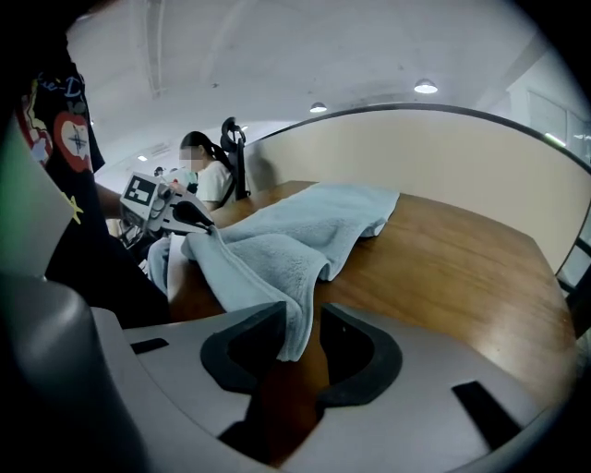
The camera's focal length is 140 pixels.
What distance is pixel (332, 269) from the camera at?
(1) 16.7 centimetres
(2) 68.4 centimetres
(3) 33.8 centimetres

(1)

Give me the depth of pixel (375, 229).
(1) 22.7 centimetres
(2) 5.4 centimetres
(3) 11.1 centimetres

(1)

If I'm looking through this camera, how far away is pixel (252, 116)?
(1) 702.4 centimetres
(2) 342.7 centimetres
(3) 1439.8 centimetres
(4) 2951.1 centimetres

(2)

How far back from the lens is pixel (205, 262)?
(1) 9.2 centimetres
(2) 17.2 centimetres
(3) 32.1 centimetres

(2)

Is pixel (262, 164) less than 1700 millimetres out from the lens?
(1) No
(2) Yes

(2)

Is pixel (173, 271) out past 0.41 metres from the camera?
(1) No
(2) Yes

(1)

